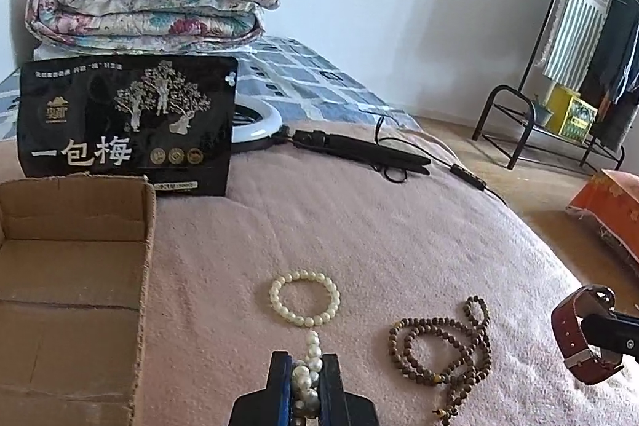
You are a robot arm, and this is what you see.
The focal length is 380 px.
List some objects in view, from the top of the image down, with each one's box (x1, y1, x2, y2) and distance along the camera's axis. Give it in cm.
1. black snack bag: [17, 55, 238, 195]; 34.7 cm
2. yellow box: [545, 84, 597, 143]; 167.8 cm
3. black hair straightener: [292, 130, 431, 175]; 53.7 cm

